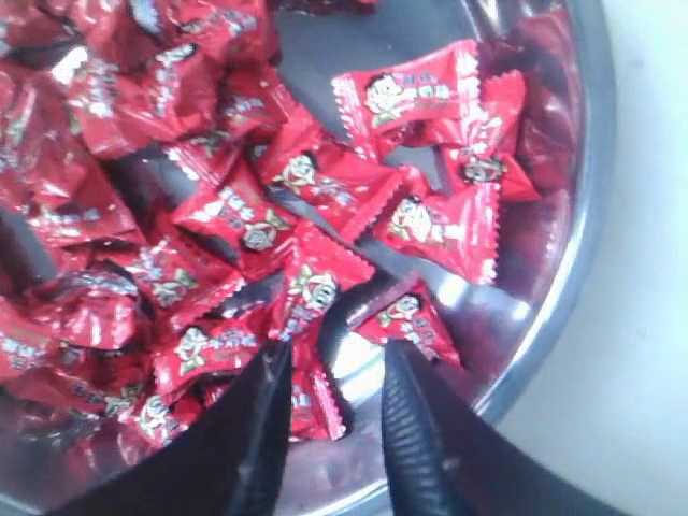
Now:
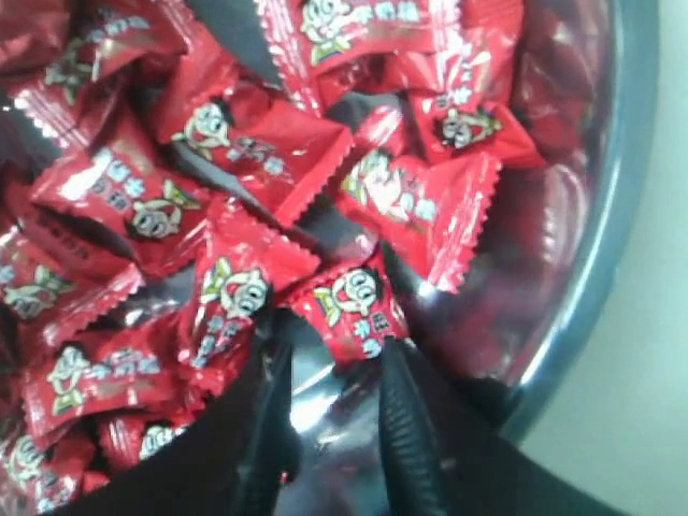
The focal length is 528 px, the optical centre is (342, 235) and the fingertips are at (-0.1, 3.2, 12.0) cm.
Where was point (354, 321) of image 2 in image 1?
[401, 324]
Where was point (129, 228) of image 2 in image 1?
[241, 242]
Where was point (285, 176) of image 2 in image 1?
[350, 206]
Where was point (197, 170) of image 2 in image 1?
[287, 204]
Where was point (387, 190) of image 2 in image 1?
[422, 223]
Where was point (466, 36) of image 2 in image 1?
[483, 107]
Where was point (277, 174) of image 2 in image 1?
[345, 204]
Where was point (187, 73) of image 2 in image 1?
[286, 135]
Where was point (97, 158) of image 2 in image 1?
[222, 193]
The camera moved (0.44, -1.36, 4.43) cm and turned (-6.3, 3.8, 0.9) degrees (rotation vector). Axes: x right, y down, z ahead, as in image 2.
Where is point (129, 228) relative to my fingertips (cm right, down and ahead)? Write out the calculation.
In image 1: (241, 242)
Lens distortion: small
Corrected for the turn = (241, 242) rotated by (6.3, -3.8, -0.9) degrees = (203, 185)
Disparity in x = 203 − 129 = 74 px
Pixels from centre = 203 − 342 = -139 px
Depth = (focal length × move right − pixels from centre × move ahead) / disparity = (528 × 0.44 − (-139) × 4.43) / 74 = (232.32 − (-615.77)) / 74 = 848.09 / 74 = 11.5 cm
Right of the camera = (x − centre x) × depth / focal length = (129 − 342) × 11.5 / 528 = -4.6 cm
Down from the camera = (y − centre y) × depth / focal length = (228 − 235) × 11.5 / 528 = -0.2 cm
From the fingertips = (right, down, depth) − fingertips = (-4.6, -0.2, 11.5) − (-0.1, 3.2, 12.0) = (-4.5, -3.4, -0.5) cm
Between the fingers? no
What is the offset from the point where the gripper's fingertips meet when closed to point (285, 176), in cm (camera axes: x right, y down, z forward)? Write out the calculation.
In image 1: (350, 206)
Lens distortion: small
Corrected for the turn = (350, 206) rotated by (6.3, -3.8, -0.9) degrees = (314, 147)
Disparity in x = 314 − 285 = 29 px
Pixels from centre = 314 − 342 = -28 px
Depth = (focal length × move right − pixels from centre × move ahead) / disparity = (528 × 0.44 − (-28) × 4.43) / 29 = (232.32 − (-124.04)) / 29 = 356.36 / 29 = 12.3 cm
Right of the camera = (x − centre x) × depth / focal length = (285 − 342) × 12.3 / 528 = -1.3 cm
Down from the camera = (y − centre y) × depth / focal length = (176 − 235) × 12.3 / 528 = -1.4 cm
From the fingertips = (right, down, depth) − fingertips = (-1.3, -1.4, 12.3) − (-0.1, 3.2, 12.0) = (-1.2, -4.6, 0.3) cm
Between the fingers? no
